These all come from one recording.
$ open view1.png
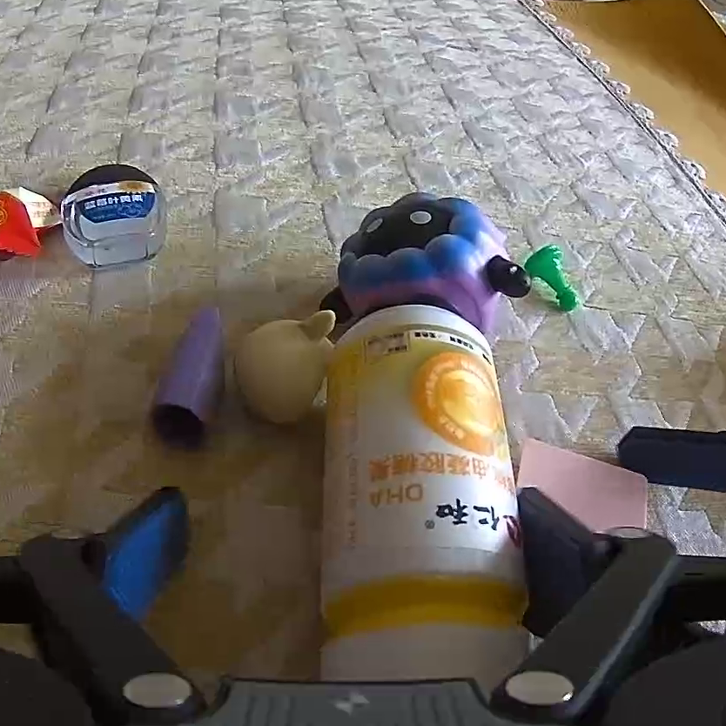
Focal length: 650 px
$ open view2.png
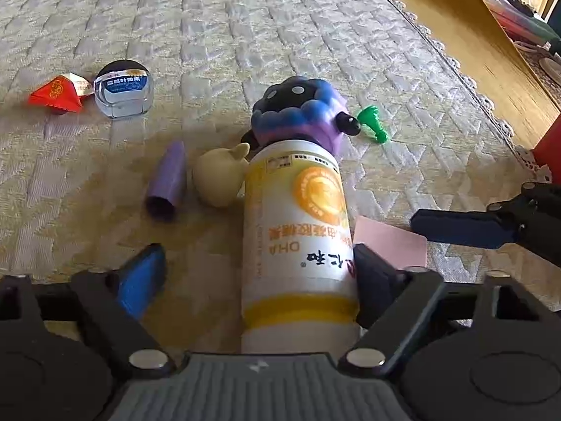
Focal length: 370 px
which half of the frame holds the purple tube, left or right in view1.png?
left
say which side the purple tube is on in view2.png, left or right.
left
